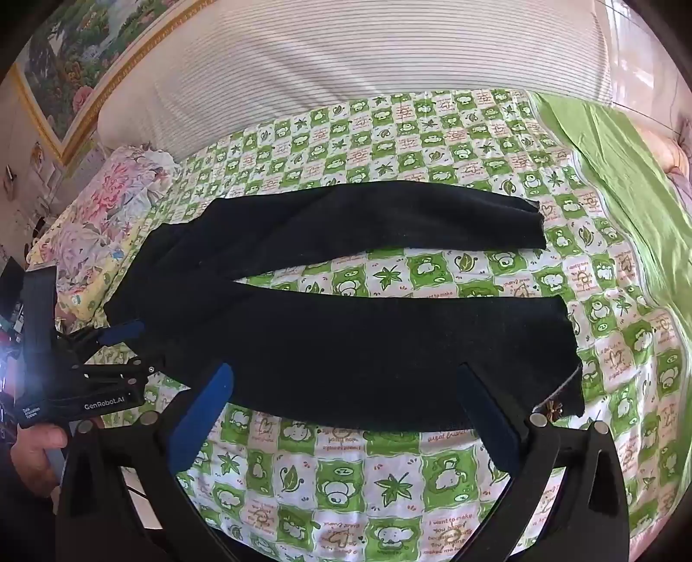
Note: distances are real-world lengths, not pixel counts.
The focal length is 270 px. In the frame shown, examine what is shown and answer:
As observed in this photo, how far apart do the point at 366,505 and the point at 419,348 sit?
13.0 cm

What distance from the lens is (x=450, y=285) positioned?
23.1cm

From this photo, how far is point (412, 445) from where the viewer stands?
0.533ft

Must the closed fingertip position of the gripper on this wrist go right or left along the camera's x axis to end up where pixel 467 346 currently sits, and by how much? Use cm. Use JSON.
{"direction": "right", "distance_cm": 9.4}

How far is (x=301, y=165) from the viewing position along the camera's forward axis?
432 millimetres

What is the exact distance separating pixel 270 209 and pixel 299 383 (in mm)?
245

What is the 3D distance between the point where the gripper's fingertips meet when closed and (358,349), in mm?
90

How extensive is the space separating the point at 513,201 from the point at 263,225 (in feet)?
1.045

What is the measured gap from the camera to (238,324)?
0.271 m

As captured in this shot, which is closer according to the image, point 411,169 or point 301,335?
point 301,335

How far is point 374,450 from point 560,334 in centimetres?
17.1

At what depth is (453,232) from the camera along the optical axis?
0.254 m

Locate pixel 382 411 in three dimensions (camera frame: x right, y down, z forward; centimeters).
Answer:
(2.8, 9.4, 18.2)

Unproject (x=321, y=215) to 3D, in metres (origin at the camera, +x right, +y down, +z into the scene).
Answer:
(-0.028, -0.089, 0.328)

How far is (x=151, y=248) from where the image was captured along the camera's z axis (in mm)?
391

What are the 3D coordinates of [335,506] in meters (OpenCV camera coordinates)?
(-0.007, 0.165, 0.149)

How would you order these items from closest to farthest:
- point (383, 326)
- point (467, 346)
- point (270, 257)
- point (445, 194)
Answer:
point (467, 346) < point (383, 326) < point (445, 194) < point (270, 257)

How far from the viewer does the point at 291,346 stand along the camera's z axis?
24.3 centimetres

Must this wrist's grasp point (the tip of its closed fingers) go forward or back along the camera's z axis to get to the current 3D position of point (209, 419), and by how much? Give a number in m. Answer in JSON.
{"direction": "back", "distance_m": 0.050}

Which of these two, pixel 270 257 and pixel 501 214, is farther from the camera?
pixel 270 257

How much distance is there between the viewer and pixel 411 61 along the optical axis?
36.3 centimetres

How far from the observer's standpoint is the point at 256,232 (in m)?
0.349

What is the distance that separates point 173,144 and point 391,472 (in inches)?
32.03

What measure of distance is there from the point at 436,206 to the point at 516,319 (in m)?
0.148

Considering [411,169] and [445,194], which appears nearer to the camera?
[445,194]

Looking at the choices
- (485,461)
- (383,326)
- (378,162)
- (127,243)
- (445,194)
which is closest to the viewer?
(485,461)

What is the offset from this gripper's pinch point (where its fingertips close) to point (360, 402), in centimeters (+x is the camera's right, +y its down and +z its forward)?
(1.2, 5.3, 6.2)
